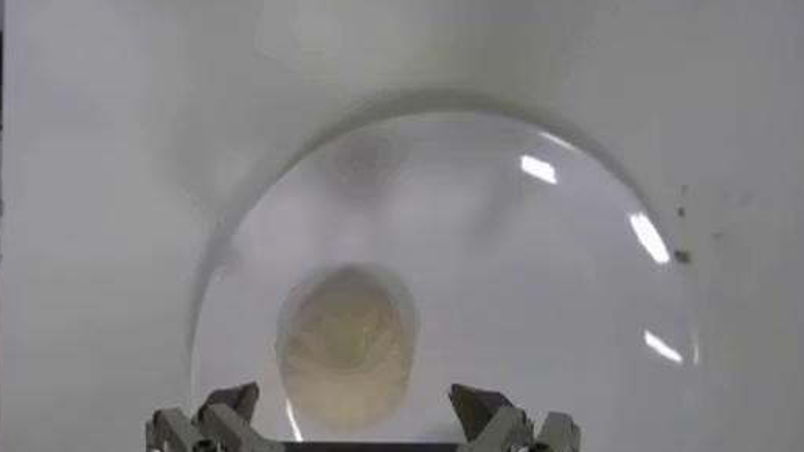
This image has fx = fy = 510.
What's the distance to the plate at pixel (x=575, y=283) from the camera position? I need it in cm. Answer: 33 cm.
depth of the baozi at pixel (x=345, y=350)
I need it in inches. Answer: 11 in.
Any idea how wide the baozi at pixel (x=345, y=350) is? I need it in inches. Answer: 3 in.
